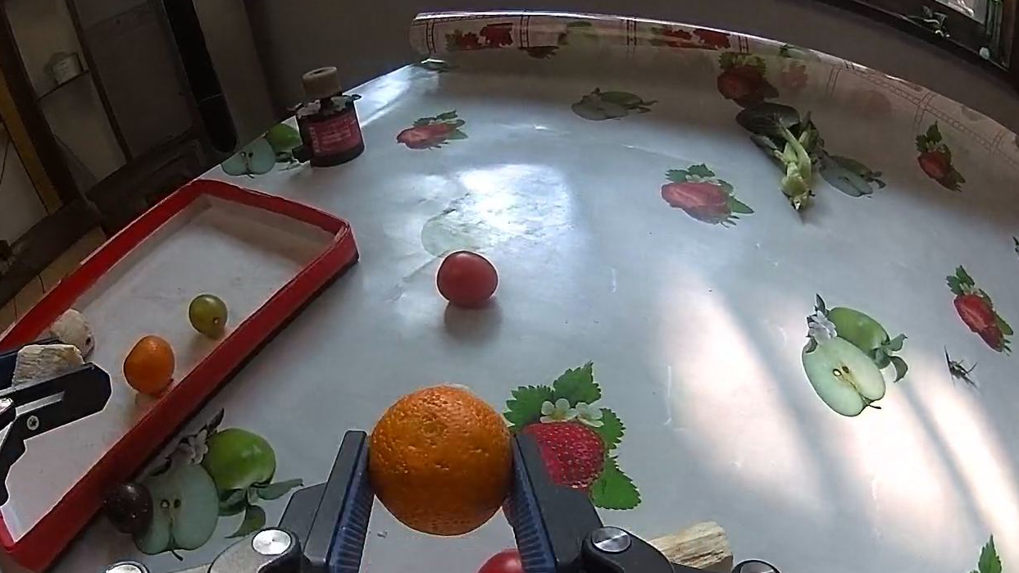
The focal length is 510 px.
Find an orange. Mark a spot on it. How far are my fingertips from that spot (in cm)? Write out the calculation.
Where the fingertips would meet: at (440, 455), depth ≈ 12.9 cm
Orange: at (438, 448), depth ≈ 10.5 cm
Forward = object depth − fingertip depth = 10.5 − 12.9 = -2.4 cm
Right of the fingertips ≈ 0.0 cm
Down from the fingertips ≈ -0.8 cm
Total distance = √(forward² + right² + down²) = √((-2.4)² + 0.0² + (-0.8)²) = 2.5 cm
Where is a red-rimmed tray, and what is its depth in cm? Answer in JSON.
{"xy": [266, 252], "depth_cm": 36.5}
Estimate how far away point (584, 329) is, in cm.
27.2
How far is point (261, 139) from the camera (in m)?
0.49
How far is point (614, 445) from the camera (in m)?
0.22
